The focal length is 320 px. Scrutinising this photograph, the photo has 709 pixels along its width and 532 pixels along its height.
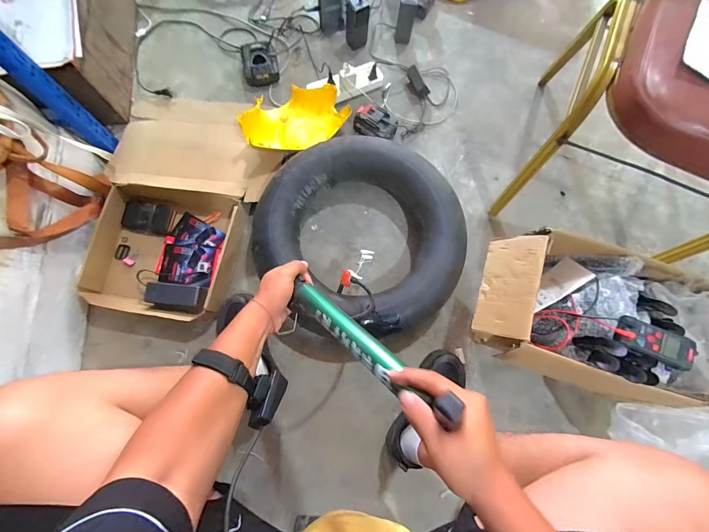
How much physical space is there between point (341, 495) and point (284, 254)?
1.799ft

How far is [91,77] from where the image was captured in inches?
30.29

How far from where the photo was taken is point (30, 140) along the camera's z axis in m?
0.634

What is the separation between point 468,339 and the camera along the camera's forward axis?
31.62 inches

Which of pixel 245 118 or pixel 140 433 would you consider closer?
pixel 140 433

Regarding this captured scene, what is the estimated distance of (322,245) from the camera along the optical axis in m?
0.852

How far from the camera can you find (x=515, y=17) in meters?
1.085

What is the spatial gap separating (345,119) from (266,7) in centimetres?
50.9

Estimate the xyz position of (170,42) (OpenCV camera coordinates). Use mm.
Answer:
(-550, -667, 970)

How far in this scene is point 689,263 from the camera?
856 millimetres

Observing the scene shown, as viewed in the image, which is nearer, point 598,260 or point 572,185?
point 598,260

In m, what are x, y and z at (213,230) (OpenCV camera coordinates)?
(-0.375, -0.093, 0.861)

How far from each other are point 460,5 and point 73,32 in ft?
3.569

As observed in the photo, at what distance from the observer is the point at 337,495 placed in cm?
71.8

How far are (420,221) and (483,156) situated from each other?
30.5 cm

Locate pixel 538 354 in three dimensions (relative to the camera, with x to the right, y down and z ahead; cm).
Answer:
(44.6, 21.4, 78.7)

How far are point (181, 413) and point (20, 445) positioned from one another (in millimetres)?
120

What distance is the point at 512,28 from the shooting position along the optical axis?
1104 mm

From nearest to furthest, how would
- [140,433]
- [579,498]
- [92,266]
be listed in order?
1. [140,433]
2. [579,498]
3. [92,266]

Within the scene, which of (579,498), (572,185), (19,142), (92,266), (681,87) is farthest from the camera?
(572,185)

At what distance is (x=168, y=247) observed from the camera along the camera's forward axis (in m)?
0.823

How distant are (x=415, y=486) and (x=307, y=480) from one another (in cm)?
23.9
